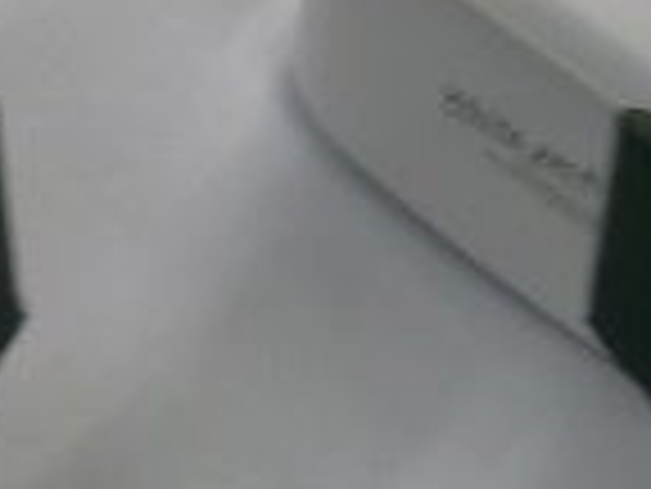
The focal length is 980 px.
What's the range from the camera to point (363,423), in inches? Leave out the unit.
6.1
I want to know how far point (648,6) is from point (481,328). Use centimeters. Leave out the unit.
6.2
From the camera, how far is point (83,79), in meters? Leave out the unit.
0.174
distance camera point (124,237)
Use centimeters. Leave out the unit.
16.0
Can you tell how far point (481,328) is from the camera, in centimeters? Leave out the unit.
16.7
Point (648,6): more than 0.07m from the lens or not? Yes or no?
yes
